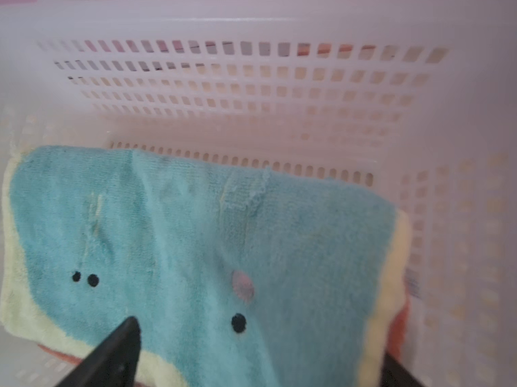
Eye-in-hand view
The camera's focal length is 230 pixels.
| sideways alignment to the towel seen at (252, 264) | 0.9cm to the right |
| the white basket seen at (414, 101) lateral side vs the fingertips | right |
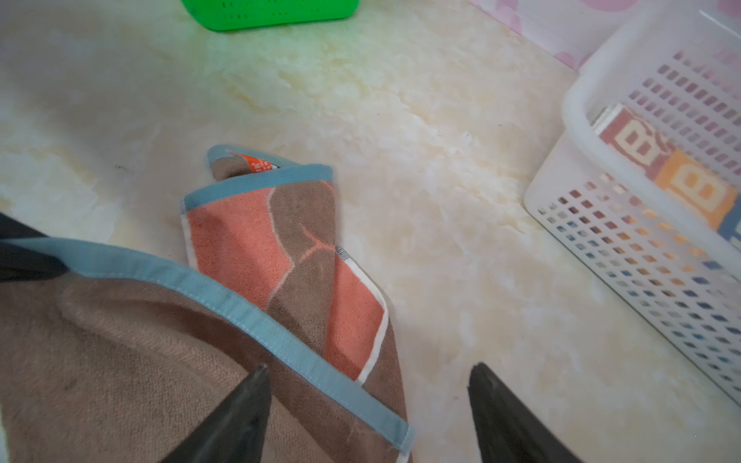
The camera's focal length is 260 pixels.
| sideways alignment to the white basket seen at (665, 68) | 31.6cm to the right |
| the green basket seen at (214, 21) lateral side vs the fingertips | left |
